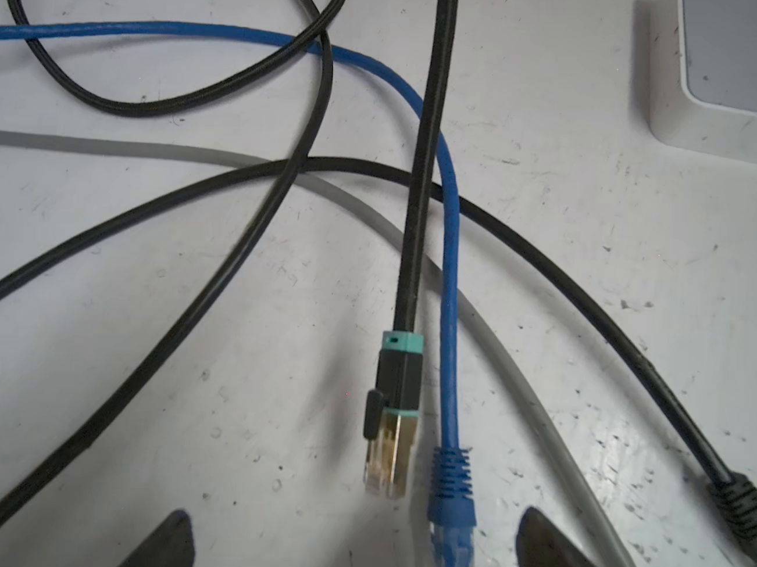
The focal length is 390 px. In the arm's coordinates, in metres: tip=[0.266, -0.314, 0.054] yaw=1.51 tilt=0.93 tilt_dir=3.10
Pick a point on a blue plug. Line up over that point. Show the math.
Blue plug: pixel (451, 541)
Going straight down, the gripper lands at: (352, 524)
Offset right in the picture ≈ 0.030 m
Offset up in the picture ≈ -0.004 m
Picture right, in the arm's axes = (cos(yaw), sin(yaw)) = (cos(1.51), sin(1.51)) = (0.061, 0.998)
Picture up, in the arm's axes = (-sin(yaw), cos(yaw)) = (-0.998, 0.061)
Move = offset right · picture right + offset up · picture up = 0.030 · (0.061, 0.998) + (-0.004) · (-0.998, 0.061) = (0.006, 0.030) m
Goal = tip + move = (0.266, -0.314) + (0.006, 0.030) = (0.272, -0.284) m
Length of the move = √(0.006² + 0.030²) = 0.031 m
Lined up already (within 0.02 m)? 0.031 ≥ 0.02, so no
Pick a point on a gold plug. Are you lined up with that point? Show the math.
Gold plug: pixel (390, 444)
Going straight down, the gripper lands at: (352, 524)
Offset right in the picture ≈ 0.011 m
Offset up in the picture ≈ 0.019 m
Picture right, in the arm's axes = (cos(yaw), sin(yaw)) = (cos(1.51), sin(1.51)) = (0.061, 0.998)
Picture up, in the arm's axes = (-sin(yaw), cos(yaw)) = (-0.998, 0.061)
Move = offset right · picture right + offset up · picture up = 0.011 · (0.061, 0.998) + 0.019 · (-0.998, 0.061) = (-0.018, 0.012) m
Goal = tip + move = (0.266, -0.314) + (-0.018, 0.012) = (0.248, -0.302) m
Length of the move = √((-0.018)² + 0.012²) = 0.022 m
Lined up (within 0.02 m)? 0.022 ≥ 0.02, so no
